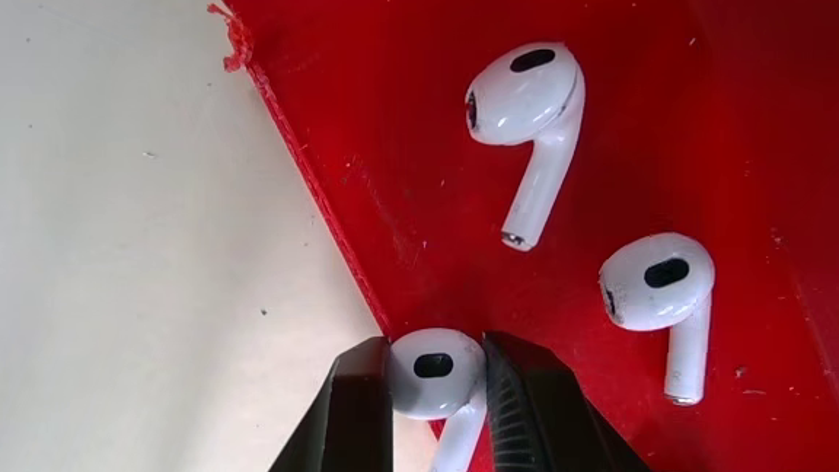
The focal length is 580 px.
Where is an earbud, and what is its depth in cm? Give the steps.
Position in the image: (525, 98)
Endpoints: (525, 45), (525, 249)
Size in pixels = 249 - 45 = 204 px
Physical size ≈ 3.2 cm
Depth = focal length × physical size / size in pixels = 580 × 3.2 / 204 = 9.1 cm
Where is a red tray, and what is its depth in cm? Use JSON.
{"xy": [731, 131], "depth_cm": 9.9}
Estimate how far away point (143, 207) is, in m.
0.110
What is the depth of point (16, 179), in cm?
11.1
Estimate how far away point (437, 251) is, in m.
0.105
